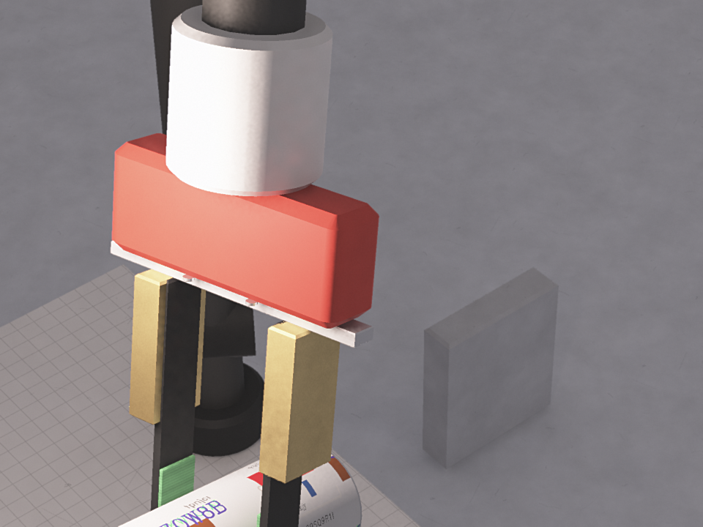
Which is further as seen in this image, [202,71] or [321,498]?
[321,498]

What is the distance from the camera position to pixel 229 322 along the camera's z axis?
1.39 meters

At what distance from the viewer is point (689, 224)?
2.96 metres

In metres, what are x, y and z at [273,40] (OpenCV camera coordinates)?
(-0.029, -0.084, 0.797)

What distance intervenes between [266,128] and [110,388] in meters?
0.73

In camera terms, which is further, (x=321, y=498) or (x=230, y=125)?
(x=321, y=498)

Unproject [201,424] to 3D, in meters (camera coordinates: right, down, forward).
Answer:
(-0.102, 0.108, 1.433)

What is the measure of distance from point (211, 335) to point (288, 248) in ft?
1.89

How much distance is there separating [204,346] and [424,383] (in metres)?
1.19

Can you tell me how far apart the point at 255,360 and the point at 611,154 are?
2.166 feet

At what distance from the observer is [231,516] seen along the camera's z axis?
0.88 meters

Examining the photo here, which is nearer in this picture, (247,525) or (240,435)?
(247,525)

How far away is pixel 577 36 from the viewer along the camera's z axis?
3.31 meters

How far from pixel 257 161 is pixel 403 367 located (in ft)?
6.42

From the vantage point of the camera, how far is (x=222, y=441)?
1.44 m

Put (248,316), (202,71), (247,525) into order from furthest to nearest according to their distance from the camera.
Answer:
1. (248,316)
2. (247,525)
3. (202,71)

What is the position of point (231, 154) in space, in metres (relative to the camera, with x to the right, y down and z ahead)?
(-0.046, -0.041, 0.808)

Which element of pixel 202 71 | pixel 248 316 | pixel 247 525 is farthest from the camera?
pixel 248 316

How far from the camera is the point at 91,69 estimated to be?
325.9 cm

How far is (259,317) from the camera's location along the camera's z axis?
9.288 ft

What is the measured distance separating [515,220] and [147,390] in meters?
2.11

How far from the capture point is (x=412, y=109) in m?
3.17

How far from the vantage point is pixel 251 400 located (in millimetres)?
1446
